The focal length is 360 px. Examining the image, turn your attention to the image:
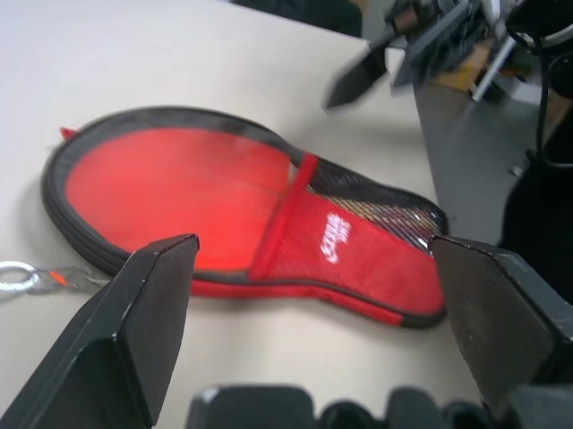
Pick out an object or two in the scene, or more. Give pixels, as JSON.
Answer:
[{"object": "small metal ring", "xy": [13, 278]}]

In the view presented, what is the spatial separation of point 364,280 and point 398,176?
16.3 cm

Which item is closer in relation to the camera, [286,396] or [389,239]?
[286,396]

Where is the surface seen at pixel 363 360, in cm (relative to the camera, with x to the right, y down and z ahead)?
(4.4, 7.9, 19.6)

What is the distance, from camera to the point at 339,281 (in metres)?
0.210

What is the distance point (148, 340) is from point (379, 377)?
160 mm

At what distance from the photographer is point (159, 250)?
0.258 ft

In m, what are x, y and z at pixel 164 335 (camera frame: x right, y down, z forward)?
(-0.026, 0.025, 0.074)

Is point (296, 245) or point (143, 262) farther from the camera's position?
point (296, 245)

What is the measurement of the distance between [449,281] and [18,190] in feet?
0.855

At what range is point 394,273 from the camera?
0.720 feet

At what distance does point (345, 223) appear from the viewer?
23.8 centimetres

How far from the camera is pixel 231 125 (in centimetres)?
31.4

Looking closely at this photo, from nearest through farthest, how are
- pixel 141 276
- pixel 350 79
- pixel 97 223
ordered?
pixel 141 276 → pixel 97 223 → pixel 350 79

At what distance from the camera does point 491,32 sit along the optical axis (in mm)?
224

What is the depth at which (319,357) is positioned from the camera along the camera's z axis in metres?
0.193

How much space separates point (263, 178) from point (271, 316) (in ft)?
0.377

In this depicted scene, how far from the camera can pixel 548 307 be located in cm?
6.1
